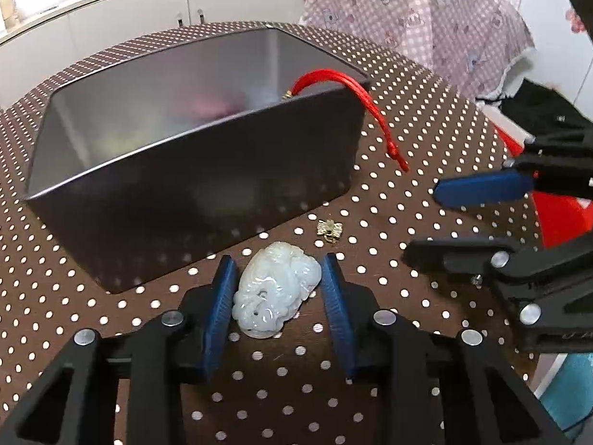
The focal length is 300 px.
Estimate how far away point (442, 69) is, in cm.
75.9
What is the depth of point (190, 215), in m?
0.11
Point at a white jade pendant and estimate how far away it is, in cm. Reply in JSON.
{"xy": [275, 294], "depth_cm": 11.2}
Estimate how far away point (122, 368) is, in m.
0.06
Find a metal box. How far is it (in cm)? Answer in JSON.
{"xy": [191, 160], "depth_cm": 9.3}
